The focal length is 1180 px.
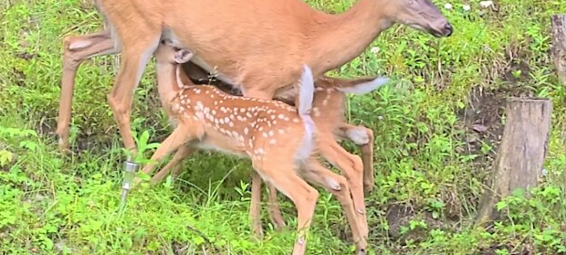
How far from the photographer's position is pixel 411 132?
5968mm

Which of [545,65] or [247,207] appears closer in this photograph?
[247,207]

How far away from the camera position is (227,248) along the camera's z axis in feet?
16.7

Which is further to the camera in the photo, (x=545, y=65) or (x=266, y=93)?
(x=545, y=65)

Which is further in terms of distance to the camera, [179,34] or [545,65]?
[545,65]

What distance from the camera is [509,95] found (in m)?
6.41

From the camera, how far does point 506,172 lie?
17.4ft

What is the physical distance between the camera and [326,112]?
17.5 feet

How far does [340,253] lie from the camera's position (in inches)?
205

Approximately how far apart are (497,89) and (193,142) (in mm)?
1944

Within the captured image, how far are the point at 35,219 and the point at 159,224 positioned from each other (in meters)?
0.54

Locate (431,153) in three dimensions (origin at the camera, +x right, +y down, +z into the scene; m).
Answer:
(0.73, 0.12, 5.84)

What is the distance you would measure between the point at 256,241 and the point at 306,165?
0.40 metres

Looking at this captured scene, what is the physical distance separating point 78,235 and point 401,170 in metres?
1.63

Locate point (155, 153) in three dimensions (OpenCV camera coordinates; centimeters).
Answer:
(-58, 12, 539)

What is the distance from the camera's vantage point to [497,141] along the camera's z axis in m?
6.09

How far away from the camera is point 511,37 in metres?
6.73

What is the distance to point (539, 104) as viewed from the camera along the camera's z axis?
5.07 m

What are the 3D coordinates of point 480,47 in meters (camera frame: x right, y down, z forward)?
(1.09, -0.45, 6.59)

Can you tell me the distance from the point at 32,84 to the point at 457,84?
7.41 feet

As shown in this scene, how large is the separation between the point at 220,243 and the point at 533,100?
146 centimetres
